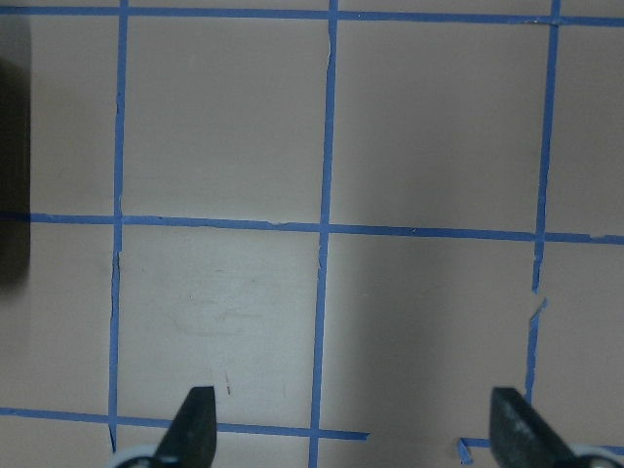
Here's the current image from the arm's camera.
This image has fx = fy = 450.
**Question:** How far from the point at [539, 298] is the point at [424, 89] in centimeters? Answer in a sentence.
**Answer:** The straight-line distance between the point at [424, 89] and the point at [539, 298] is 26.8cm.

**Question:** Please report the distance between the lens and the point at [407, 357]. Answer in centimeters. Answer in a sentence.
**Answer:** The point at [407, 357] sits 51.7cm from the camera.

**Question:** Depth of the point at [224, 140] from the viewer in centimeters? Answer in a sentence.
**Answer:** The distance from the camera to the point at [224, 140] comes out to 51.7cm.

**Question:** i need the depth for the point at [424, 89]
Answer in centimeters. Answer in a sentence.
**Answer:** From the lens, the point at [424, 89] is about 50.3cm away.

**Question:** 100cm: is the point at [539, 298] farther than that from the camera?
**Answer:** No.

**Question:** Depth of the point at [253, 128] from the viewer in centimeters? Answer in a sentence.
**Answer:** The z-distance from the camera to the point at [253, 128] is 51.5cm.

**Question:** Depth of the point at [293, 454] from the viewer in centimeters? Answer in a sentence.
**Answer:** From where the picture was taken, the point at [293, 454] is about 52.9cm away.

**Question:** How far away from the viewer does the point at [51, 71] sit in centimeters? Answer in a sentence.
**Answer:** Measured from the camera, the point at [51, 71] is 52.3cm away.

